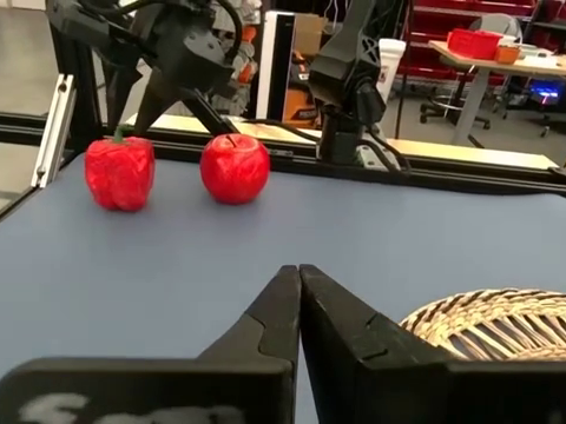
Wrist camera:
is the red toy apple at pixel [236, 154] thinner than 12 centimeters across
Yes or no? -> Yes
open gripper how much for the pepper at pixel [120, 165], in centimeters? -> Just about 6.9 centimeters.
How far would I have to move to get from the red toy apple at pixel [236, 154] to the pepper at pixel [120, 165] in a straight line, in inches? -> My estimate is 4.7 inches.
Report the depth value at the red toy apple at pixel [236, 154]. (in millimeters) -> The depth is 414 millimeters.
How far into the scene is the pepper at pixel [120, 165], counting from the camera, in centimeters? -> The camera is 38.5 centimeters from the pepper at pixel [120, 165].
